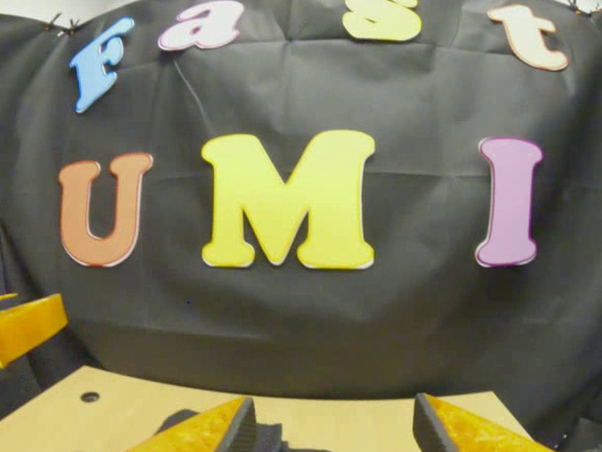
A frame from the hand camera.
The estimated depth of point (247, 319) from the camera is 63.5 centimetres.
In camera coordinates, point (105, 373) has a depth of 69.5 centimetres.
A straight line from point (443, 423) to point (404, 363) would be 60.6 centimetres long.
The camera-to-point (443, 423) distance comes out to 9.5 centimetres.
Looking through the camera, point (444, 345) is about 61.1 centimetres away.
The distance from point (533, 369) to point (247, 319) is 70.4 centimetres.
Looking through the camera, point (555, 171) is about 56.8 centimetres away.
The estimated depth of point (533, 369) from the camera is 57.8 centimetres.
